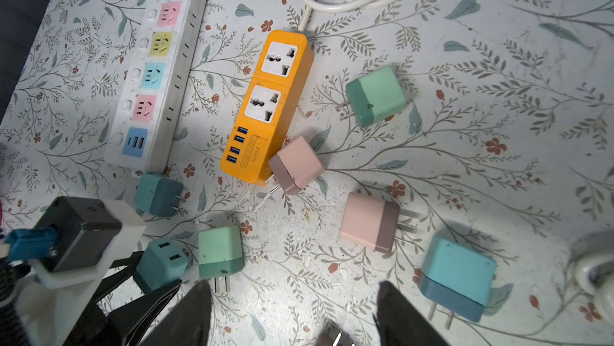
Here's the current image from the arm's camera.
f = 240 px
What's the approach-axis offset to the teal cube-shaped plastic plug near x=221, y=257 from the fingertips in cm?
11.0

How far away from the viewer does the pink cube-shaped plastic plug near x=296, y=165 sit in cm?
23.3

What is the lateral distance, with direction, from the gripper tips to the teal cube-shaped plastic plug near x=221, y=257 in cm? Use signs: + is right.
-7.7

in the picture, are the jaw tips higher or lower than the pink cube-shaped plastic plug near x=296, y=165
lower

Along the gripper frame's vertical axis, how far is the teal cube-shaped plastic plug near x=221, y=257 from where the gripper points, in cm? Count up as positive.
-10.0

